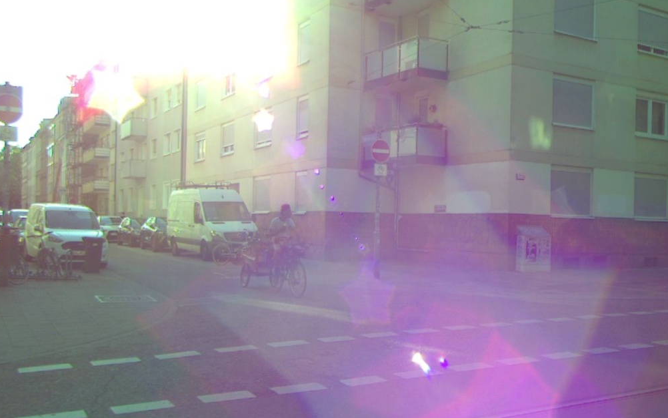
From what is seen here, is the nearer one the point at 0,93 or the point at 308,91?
the point at 0,93

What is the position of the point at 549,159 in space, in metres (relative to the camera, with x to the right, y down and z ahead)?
(6.76, -1.49, 20.49)

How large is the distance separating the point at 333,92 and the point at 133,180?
29.3 meters

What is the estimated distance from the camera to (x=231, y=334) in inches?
339

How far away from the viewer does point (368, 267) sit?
1923 centimetres

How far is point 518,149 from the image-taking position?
19.7 m

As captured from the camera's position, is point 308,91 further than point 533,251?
Yes

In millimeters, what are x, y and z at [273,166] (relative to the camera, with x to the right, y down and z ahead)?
(-2469, -1650, 27009)

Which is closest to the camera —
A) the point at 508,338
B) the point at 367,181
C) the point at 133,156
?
the point at 508,338

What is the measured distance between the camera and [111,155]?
57102 mm

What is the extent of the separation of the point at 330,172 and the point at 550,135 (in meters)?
7.58

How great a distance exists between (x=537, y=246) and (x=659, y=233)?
251 inches

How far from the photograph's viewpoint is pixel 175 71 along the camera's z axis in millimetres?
39588

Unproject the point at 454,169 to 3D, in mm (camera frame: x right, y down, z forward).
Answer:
(3959, -1258, 21516)

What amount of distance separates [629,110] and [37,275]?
1889 cm

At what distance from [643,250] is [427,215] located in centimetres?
766

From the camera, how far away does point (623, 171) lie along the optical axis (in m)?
22.1

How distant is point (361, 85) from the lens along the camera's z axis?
24.0 m

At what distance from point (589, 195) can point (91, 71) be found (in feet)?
179

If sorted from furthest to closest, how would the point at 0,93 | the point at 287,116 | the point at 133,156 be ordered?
the point at 133,156
the point at 287,116
the point at 0,93

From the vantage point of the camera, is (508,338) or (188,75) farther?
(188,75)

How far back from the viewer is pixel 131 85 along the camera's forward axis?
151 feet

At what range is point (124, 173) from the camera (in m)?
48.2
